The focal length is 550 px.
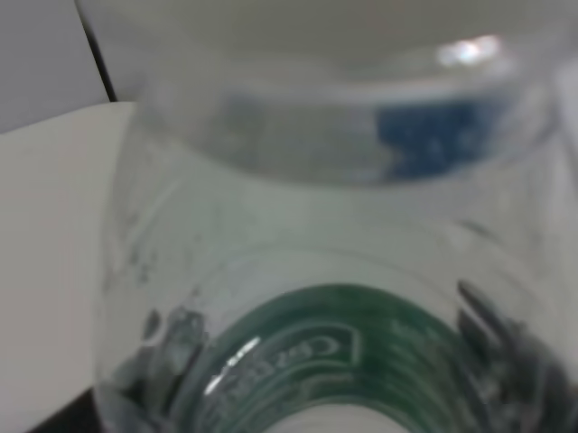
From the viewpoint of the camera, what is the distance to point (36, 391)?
0.167 metres

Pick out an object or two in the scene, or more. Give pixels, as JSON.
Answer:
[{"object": "bottle", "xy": [333, 225]}]

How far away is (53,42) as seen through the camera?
0.988 feet

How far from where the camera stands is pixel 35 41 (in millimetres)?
295

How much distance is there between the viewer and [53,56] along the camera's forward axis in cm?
30.4

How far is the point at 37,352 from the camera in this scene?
17.8 centimetres

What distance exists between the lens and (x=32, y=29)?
0.957 ft
